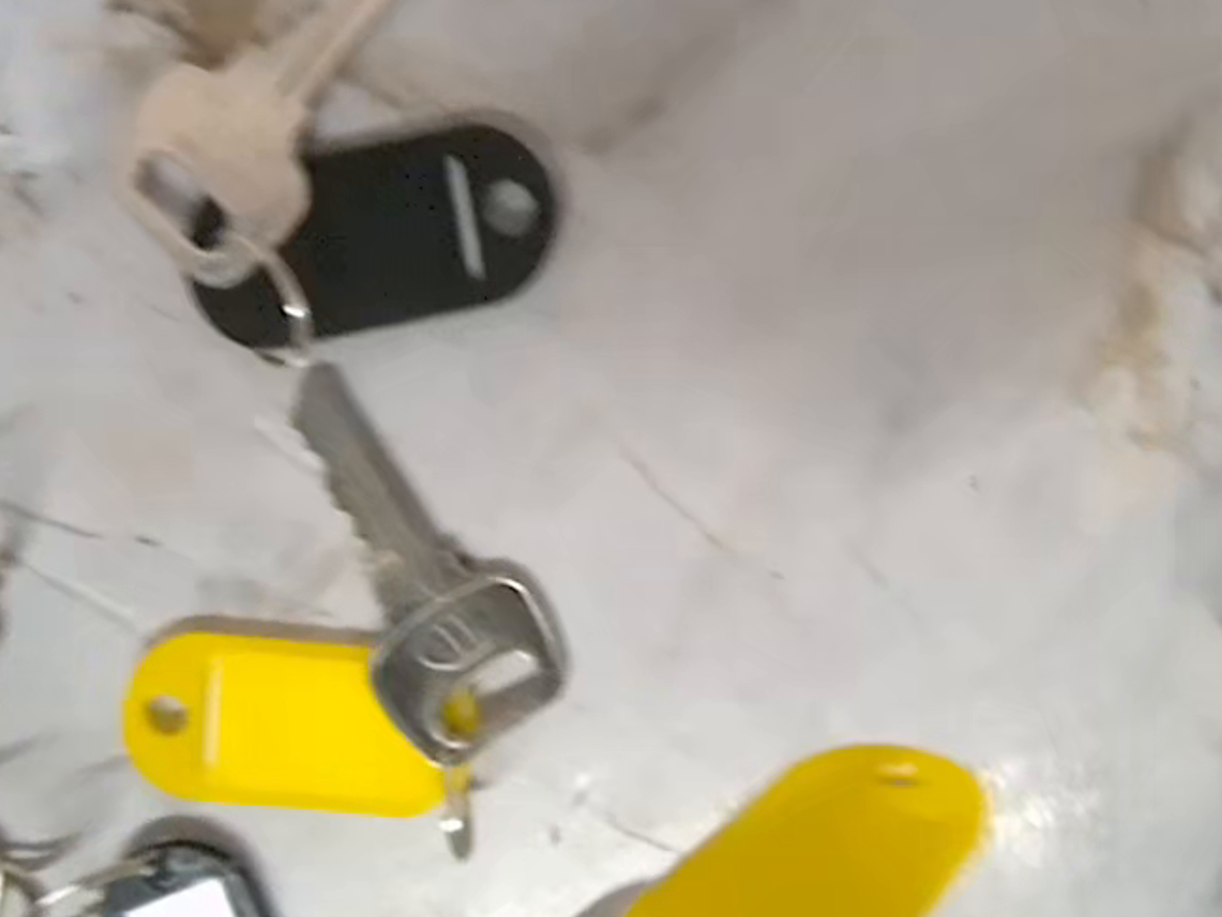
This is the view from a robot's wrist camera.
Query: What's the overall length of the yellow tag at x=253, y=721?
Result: Roughly 3.8cm
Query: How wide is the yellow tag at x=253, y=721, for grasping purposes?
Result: Roughly 2.3cm
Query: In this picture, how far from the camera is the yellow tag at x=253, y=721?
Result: Roughly 17.5cm
